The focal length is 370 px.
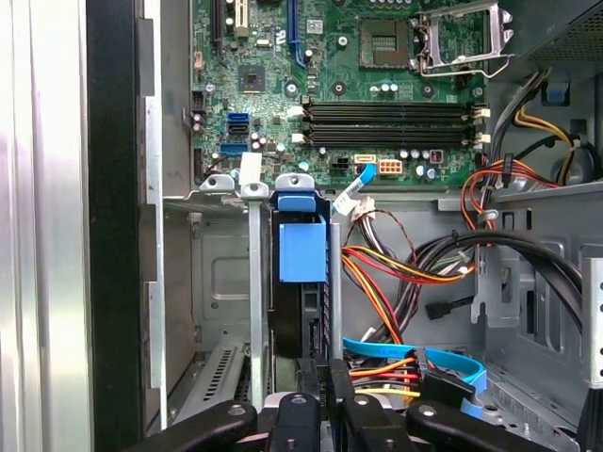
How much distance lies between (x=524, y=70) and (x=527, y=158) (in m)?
0.074

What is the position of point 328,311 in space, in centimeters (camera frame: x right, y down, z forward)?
(1.3, 3.8, 17.7)

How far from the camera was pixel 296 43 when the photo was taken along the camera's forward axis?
0.966 ft

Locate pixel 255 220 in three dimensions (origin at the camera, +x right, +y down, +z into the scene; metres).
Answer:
(-0.021, -0.005, 0.168)

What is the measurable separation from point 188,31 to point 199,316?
0.771 ft

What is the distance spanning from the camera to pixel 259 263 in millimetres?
168

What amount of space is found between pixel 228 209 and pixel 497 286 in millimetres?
213

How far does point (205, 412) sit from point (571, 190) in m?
0.228

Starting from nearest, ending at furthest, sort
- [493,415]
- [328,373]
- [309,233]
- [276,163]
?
[328,373], [309,233], [493,415], [276,163]

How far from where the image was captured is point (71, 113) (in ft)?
1.032

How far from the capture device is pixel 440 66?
0.303 m

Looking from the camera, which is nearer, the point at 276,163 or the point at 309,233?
the point at 309,233

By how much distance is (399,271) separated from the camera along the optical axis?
0.254 m

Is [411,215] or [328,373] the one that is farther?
[411,215]

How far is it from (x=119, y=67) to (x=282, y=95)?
17.5 cm

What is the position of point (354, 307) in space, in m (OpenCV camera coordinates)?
(0.046, 0.066, 0.324)

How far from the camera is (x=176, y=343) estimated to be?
0.808ft

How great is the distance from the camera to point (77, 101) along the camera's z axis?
31.5cm

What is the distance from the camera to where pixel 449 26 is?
12.22 inches

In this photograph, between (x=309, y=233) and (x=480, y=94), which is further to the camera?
(x=480, y=94)

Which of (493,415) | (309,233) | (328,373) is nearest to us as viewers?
(328,373)

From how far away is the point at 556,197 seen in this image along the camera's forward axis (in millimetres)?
233
